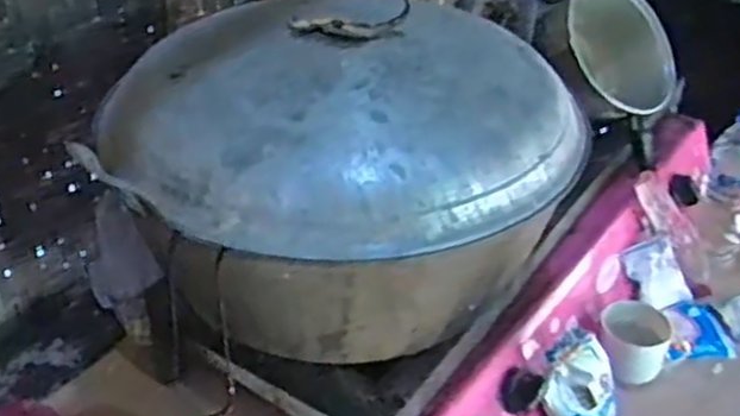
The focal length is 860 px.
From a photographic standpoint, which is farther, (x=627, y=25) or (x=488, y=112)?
(x=627, y=25)

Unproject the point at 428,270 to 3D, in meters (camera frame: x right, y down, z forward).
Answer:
(0.047, 0.049, 0.692)

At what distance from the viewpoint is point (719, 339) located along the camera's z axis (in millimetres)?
1039

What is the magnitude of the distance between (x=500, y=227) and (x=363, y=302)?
126mm

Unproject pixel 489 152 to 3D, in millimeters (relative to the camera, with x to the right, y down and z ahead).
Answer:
(96, -45, 698)

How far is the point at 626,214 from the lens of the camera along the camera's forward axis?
111.2 cm

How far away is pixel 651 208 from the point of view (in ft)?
3.563

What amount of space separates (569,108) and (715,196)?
14.85 inches

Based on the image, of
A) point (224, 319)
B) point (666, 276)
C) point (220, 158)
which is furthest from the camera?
point (666, 276)

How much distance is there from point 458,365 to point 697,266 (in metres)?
0.458

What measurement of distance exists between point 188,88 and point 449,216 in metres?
0.255

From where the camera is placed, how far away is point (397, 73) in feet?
2.475

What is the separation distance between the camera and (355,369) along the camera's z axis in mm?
782

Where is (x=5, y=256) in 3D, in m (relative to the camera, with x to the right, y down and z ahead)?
(-0.466, 0.062, 1.083)

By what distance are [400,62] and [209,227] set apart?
0.780ft

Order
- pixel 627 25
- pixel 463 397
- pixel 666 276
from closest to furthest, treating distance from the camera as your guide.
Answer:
pixel 463 397 → pixel 666 276 → pixel 627 25

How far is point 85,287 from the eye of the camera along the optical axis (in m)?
1.149

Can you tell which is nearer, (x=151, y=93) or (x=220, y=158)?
(x=220, y=158)

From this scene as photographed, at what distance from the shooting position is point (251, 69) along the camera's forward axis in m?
0.751

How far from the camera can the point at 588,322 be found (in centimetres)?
99.3

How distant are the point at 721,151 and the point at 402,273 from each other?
574 mm

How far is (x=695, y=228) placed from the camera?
1098 millimetres

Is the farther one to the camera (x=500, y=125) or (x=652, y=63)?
(x=652, y=63)
